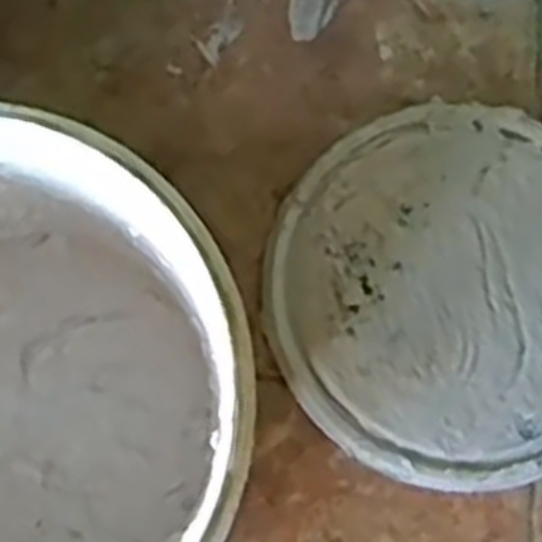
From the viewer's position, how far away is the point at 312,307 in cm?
52.6

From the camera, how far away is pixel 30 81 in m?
0.55

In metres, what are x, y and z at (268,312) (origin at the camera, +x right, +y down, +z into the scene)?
(-0.001, 0.019, 0.529)

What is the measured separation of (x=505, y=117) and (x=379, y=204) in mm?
76

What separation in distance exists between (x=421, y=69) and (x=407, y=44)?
0.048 feet

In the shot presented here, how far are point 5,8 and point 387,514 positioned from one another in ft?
1.01

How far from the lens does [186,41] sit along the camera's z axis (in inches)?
21.86

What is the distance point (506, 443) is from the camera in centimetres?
52.4

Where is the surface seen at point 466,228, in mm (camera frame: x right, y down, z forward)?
(92, -21, 539)

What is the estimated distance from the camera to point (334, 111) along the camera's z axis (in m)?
0.56

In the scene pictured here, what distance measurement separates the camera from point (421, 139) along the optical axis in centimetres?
54.5

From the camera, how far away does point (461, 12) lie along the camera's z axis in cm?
57.2

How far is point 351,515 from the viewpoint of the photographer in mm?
524

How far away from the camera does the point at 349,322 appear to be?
527 millimetres

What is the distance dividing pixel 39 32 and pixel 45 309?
0.466 ft

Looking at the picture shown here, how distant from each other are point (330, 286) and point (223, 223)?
0.06 meters

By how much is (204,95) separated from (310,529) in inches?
8.36

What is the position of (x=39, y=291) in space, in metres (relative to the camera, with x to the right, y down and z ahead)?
(-0.109, 0.009, 0.522)
